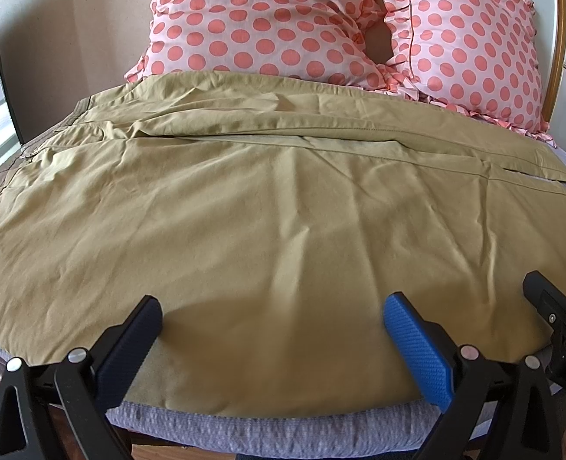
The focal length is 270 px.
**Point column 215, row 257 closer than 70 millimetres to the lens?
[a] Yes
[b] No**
[b] No

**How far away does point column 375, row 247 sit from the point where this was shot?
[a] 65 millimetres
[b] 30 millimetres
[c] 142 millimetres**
[c] 142 millimetres

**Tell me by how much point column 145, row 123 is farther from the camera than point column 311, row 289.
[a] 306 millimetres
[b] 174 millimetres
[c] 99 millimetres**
[c] 99 millimetres

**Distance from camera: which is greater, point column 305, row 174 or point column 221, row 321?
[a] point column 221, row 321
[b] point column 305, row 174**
[b] point column 305, row 174

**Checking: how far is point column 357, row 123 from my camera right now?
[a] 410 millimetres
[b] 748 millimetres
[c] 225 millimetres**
[c] 225 millimetres

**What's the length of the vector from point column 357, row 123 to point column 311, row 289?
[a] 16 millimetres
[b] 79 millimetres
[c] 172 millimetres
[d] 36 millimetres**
[c] 172 millimetres

